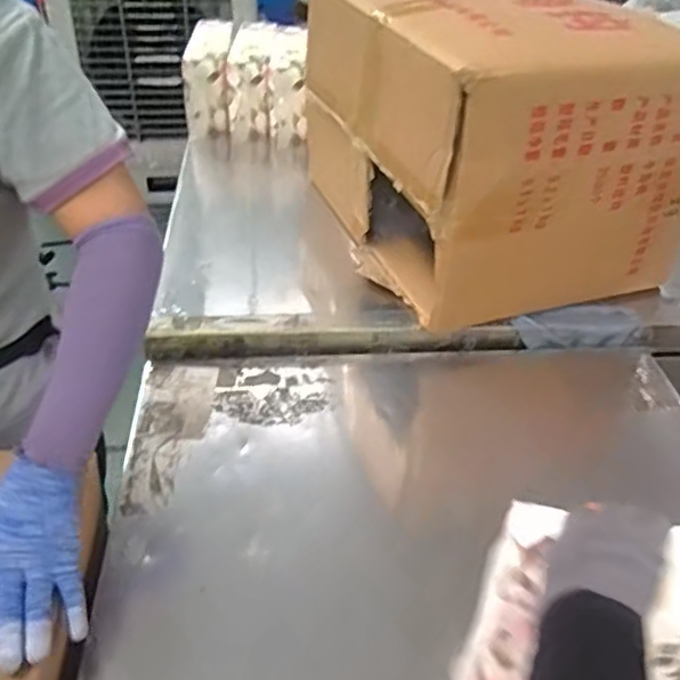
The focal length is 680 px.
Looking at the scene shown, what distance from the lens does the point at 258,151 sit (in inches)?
56.64

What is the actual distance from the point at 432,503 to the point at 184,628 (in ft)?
0.963

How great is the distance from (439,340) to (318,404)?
0.206m

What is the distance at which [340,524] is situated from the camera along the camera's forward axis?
29.18 inches

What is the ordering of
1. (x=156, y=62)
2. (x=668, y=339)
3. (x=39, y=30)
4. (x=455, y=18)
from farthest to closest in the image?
(x=156, y=62)
(x=668, y=339)
(x=455, y=18)
(x=39, y=30)

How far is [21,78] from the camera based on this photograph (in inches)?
23.57

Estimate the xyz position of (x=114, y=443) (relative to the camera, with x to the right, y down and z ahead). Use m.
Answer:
(-0.253, 0.115, 0.785)

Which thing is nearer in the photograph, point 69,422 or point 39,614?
point 39,614

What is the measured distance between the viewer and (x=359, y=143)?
100.3 cm

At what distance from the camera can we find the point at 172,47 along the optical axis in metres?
1.940

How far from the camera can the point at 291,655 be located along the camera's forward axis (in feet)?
2.090

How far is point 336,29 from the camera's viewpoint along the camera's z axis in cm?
101.5

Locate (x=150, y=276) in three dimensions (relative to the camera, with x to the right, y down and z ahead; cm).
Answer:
(-17.9, -6.0, 64.9)

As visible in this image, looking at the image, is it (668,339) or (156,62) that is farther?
(156,62)

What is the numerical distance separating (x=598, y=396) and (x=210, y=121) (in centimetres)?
96.1

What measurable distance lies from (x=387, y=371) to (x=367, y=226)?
0.270 meters

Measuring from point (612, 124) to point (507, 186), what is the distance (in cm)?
15.2

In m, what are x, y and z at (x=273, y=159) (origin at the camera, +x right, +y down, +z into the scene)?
(-0.142, -0.386, 1.442)

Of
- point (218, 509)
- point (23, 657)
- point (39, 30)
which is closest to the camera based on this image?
point (23, 657)

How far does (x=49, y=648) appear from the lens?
57.2 cm

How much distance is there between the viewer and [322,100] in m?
1.109

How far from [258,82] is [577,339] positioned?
2.707ft

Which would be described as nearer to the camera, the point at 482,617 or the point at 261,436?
the point at 482,617
